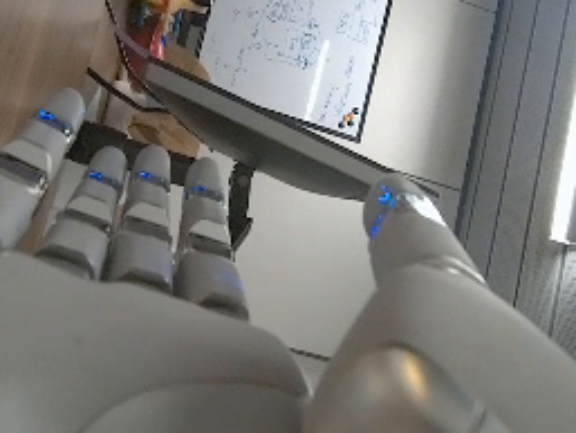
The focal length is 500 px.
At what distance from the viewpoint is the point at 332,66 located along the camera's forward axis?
209.0 centimetres

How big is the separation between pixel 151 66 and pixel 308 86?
1.626 metres

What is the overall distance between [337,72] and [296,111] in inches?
9.04

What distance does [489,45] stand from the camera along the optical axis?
2422 millimetres

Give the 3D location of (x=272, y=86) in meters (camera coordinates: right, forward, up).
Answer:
(-0.073, 2.043, 0.509)

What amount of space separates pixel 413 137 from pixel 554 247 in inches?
29.04

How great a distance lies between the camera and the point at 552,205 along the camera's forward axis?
78.88 inches

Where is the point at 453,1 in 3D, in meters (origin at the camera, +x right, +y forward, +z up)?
(0.770, 2.339, 0.944)

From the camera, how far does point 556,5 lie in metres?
2.092

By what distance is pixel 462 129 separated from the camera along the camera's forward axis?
2.455 meters

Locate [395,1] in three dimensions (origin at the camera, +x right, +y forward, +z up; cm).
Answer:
(48.7, 226.5, 92.4)

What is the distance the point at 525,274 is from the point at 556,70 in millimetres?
755

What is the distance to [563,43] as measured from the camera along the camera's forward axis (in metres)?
2.022

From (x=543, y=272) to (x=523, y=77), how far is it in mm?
777

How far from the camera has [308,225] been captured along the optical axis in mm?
2341

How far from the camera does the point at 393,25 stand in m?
2.284

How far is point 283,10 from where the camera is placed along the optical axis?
1.988 meters
